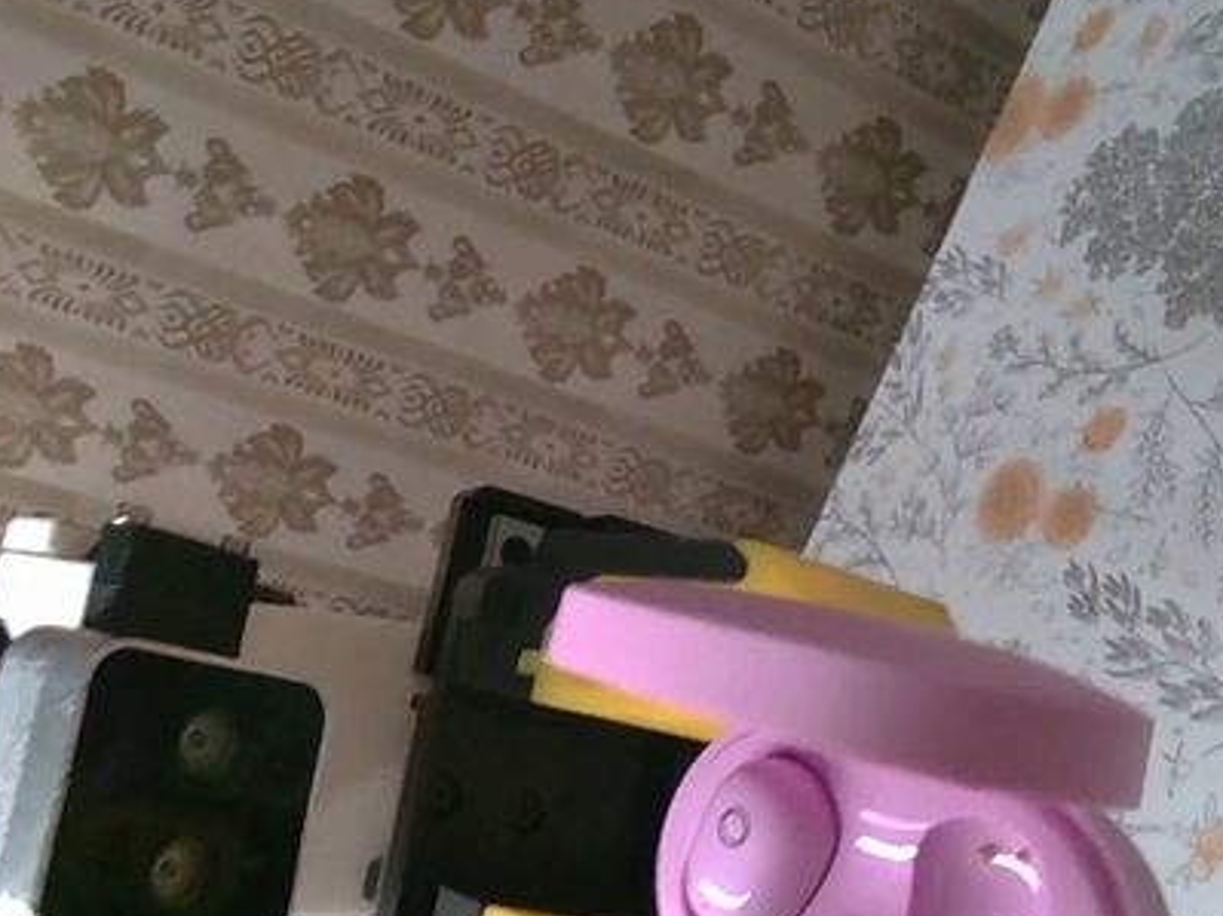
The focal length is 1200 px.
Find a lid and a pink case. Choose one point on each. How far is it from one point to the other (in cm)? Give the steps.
Lid: pixel (914, 700), depth ≈ 9.0 cm
Pink case: pixel (902, 908), depth ≈ 12.2 cm
Offset across the image ≈ 2.4 cm
Depth offset = 12.2 - 9.0 = 3.2 cm
Total distance = √(offset across the image² + depth offset²) = √(2.4² + 3.2²) = 4.0 cm
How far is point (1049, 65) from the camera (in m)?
0.605
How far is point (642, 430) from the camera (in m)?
0.732
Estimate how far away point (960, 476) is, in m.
0.591
